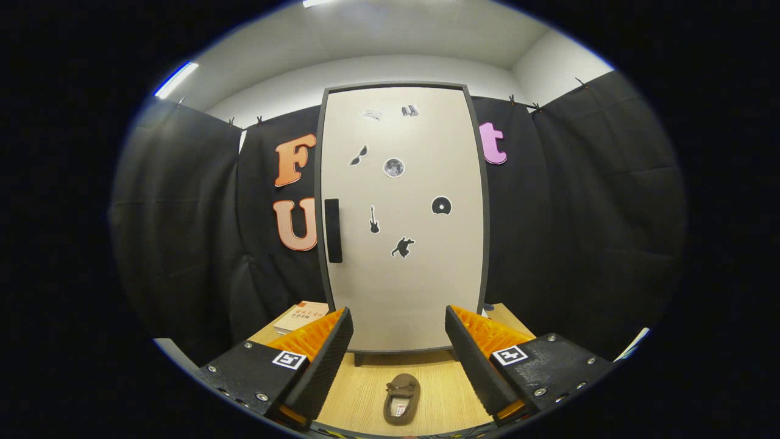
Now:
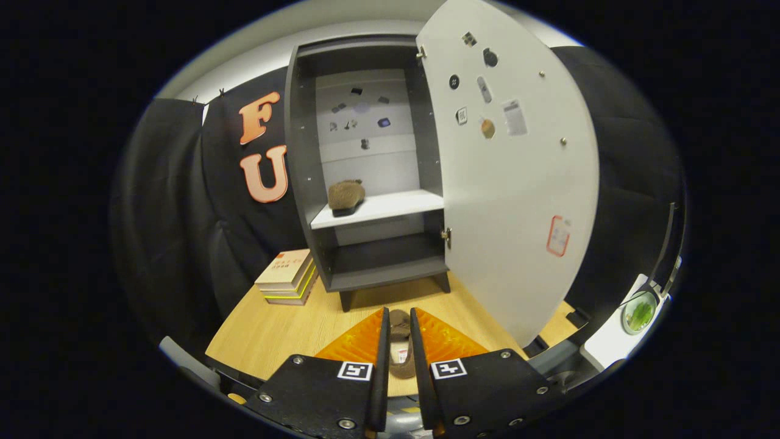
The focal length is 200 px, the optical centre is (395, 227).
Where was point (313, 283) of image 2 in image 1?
hidden
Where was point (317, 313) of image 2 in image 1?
hidden
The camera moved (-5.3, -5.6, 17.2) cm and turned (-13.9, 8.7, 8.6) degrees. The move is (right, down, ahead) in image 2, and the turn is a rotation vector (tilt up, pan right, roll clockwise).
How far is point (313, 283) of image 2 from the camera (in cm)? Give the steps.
In image 1: hidden, so can't triangulate
Estimated depth ≈ 59.0 cm
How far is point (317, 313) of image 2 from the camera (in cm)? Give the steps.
In image 1: hidden, so can't triangulate
Estimated depth ≈ 46.1 cm
